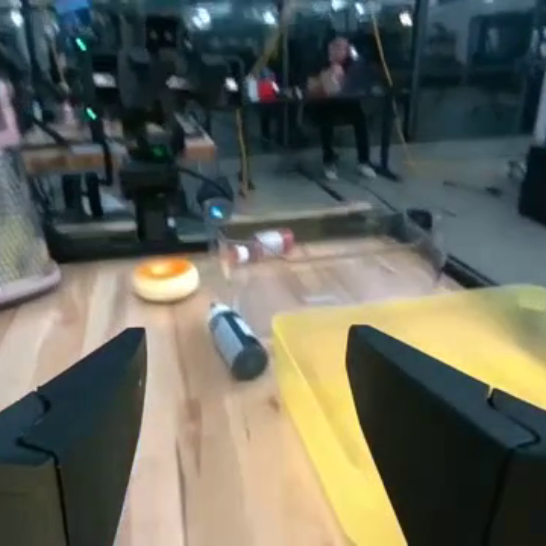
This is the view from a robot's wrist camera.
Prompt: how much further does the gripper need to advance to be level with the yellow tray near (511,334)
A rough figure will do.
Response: The yellow tray near (511,334) is 31 centimetres ahead.

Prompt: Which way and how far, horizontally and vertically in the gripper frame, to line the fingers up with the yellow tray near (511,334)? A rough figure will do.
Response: It's 26 centimetres right and 16 centimetres down in the gripper's frame.

